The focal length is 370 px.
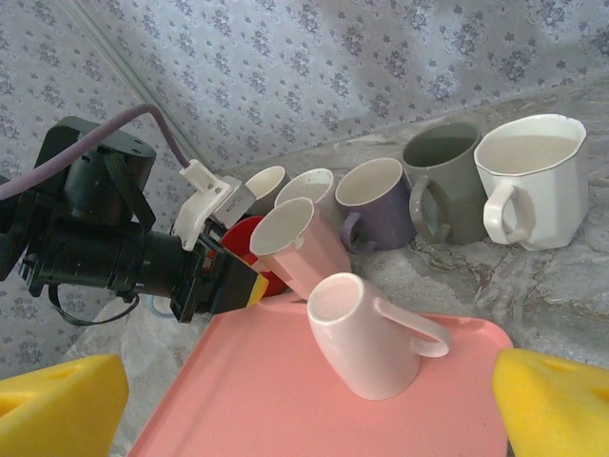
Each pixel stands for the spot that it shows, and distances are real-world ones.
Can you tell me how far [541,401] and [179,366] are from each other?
51.1 centimetres

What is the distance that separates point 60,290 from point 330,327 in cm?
69.9

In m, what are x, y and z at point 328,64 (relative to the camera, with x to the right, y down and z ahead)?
(0.043, -0.309, 0.693)

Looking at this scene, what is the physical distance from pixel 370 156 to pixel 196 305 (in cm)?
44.7

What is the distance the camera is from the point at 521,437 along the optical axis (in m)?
0.08

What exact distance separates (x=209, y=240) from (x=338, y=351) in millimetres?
154

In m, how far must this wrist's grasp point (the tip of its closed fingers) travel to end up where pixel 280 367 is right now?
0.35

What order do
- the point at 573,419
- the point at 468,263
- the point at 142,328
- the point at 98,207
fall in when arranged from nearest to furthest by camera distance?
the point at 573,419, the point at 98,207, the point at 468,263, the point at 142,328

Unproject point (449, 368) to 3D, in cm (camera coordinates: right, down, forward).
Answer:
(12.5, 12.2, 32.2)

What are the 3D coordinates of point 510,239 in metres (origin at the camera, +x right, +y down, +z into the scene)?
(0.176, 0.009, 0.317)

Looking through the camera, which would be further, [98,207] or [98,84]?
[98,84]

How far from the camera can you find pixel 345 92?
28.45 inches

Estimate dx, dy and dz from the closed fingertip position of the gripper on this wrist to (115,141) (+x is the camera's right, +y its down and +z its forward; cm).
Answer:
(-14.1, -10.0, 17.9)

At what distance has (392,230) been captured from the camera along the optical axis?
442mm

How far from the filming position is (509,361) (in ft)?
0.28

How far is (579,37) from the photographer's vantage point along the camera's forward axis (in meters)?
0.52

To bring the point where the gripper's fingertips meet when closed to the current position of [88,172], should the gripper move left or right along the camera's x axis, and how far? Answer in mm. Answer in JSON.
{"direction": "left", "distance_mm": 152}

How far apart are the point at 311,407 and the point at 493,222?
0.787 feet

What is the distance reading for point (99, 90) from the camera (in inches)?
33.33

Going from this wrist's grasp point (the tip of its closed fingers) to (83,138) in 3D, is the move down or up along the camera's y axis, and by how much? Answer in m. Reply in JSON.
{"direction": "up", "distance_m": 0.092}

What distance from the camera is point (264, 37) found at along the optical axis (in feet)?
2.32

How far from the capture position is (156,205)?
94.1 cm

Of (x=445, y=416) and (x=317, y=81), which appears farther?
(x=317, y=81)

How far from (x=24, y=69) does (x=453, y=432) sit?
3.088 ft

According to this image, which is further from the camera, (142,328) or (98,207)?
(142,328)

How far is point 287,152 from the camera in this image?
0.90 meters

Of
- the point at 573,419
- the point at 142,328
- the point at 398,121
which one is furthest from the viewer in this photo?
the point at 398,121
